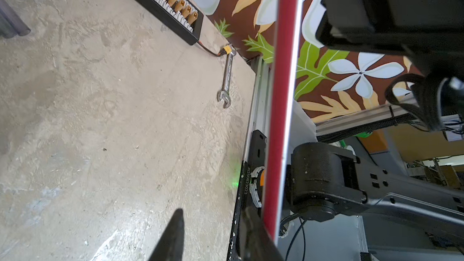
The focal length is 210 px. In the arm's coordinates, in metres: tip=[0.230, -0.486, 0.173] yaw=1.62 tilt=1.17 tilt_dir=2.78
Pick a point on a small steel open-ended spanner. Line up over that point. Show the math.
Small steel open-ended spanner: at (223, 96)
Spot straight below the gripper: (97, 229)
Offset right in the image ≈ 0.161 m
Offset up in the image ≈ 0.197 m
Image right, in the arm's axes = (cos(yaw), sin(yaw)) = (cos(1.62), sin(1.62)) = (-0.049, 0.999)
Image up, in the arm's axes = (-sin(yaw), cos(yaw)) = (-0.999, -0.049)
Move = offset right * image right + offset up * image up = 0.161 * (-0.049, 0.999) + 0.197 * (-0.999, -0.049) = (-0.205, 0.151) m
Target = tip + move = (0.230, -0.486) + (-0.205, 0.151) = (0.025, -0.335) m
Length of the move = sqrt((-0.205)^2 + 0.151^2) = 0.255 m
Lined up before the move (within 0.02 m)? 0.255 >= 0.02, so no
